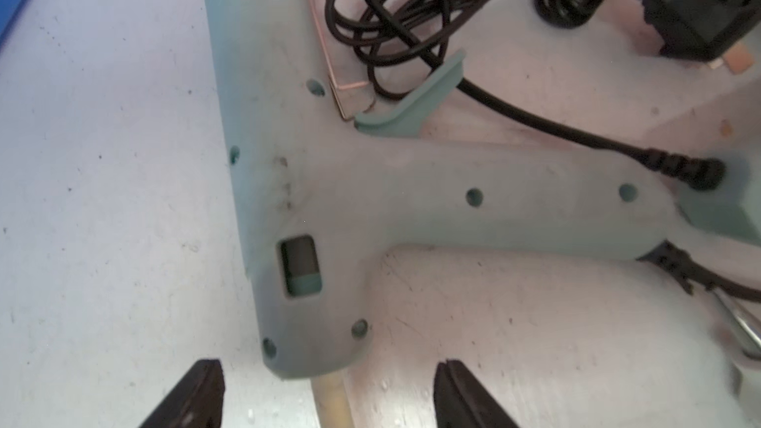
How far off is the pale green glue gun seen at x=268, y=126 from the hand's fingertips?
7.6 cm
